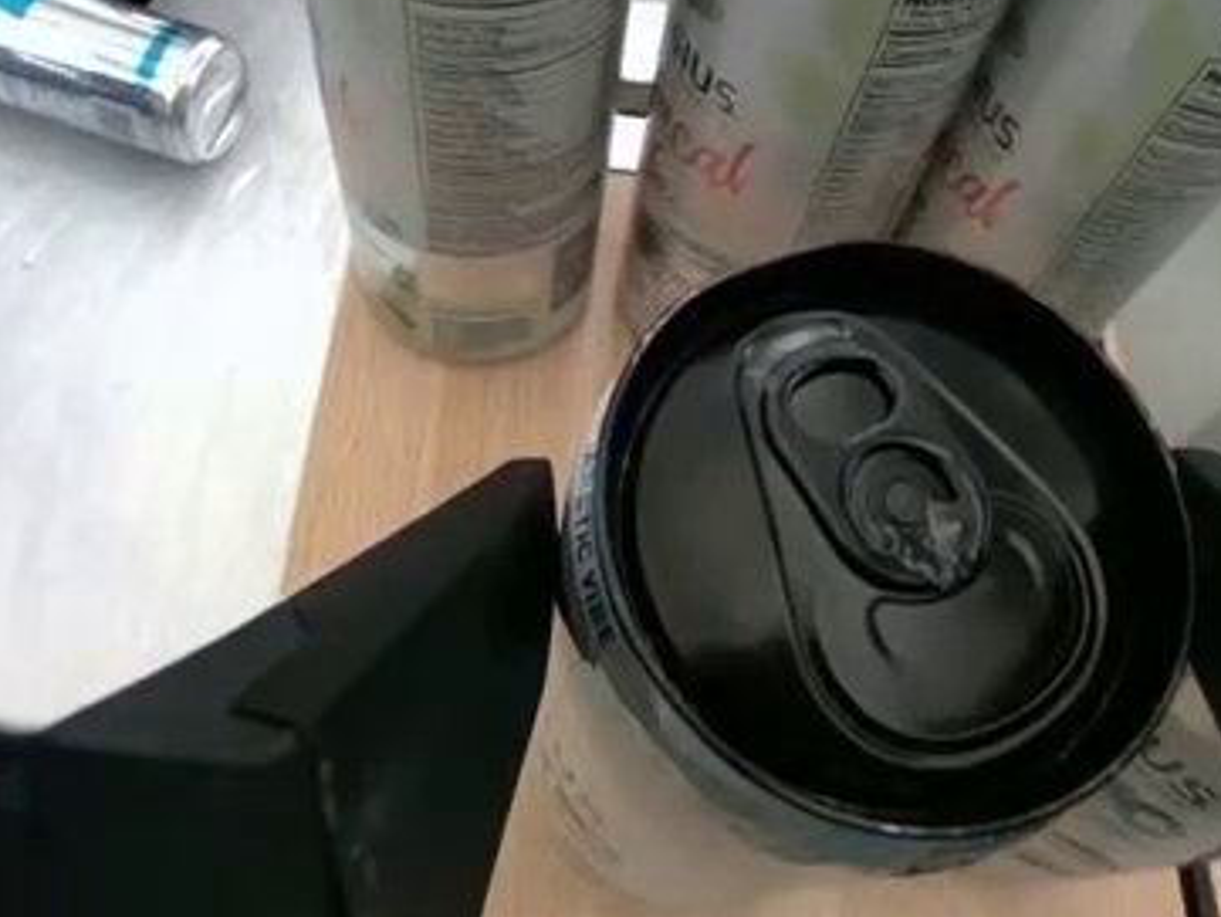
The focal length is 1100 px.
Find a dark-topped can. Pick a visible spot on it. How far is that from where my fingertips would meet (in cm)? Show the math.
Where the fingertips would meet: at (851, 521), depth ≈ 10.9 cm
Dark-topped can: at (877, 597), depth ≈ 9.7 cm
Forward = object depth - fingertip depth = 9.7 - 10.9 = -1.2 cm
Right of the fingertips ≈ 0.1 cm
Down from the fingertips ≈ 0.5 cm
Distance = √(forward² + right² + down²) = √((-1.2)² + 0.1² + 0.5²) = 1.3 cm
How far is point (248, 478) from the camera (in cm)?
39.1
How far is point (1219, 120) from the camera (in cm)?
17.7
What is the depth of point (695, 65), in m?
0.192
